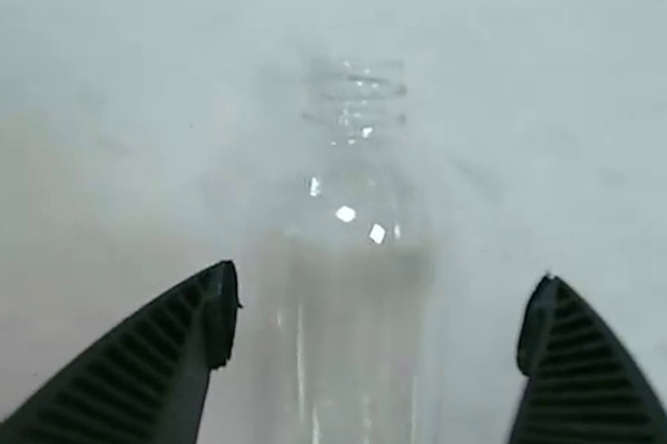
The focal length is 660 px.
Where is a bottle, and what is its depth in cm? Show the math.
Location: (347, 425)
Edges: (263, 298), (425, 300)
Size in the image = sqrt((425 - 263)^2 + (300 - 298)^2) = 162 px
Actual size: about 4.0 cm
Depth = focal length * actual size / size in the image = 660 * 4.0 / 162 = 16.3 cm
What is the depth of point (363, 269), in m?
0.161
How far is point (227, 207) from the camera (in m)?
0.164
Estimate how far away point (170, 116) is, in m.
0.160
